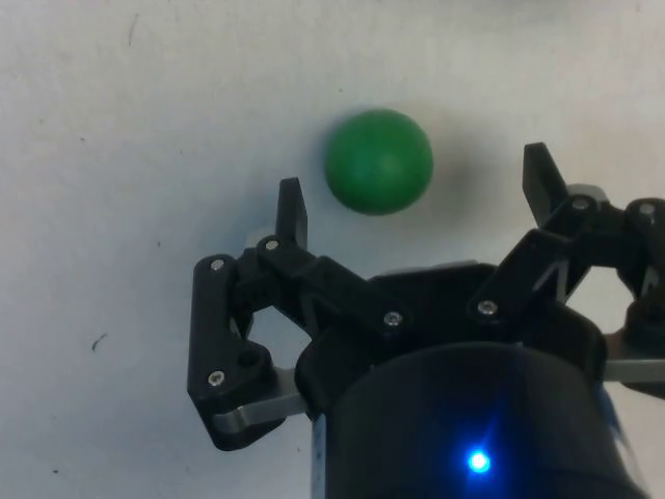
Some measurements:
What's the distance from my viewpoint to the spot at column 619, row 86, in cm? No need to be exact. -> 27 cm.
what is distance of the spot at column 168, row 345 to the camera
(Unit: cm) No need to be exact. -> 35 cm.
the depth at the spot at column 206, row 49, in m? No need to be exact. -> 0.25 m.
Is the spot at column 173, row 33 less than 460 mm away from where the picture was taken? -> Yep.
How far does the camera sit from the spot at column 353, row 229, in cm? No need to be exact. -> 30 cm.
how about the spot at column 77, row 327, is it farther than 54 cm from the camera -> Nope.
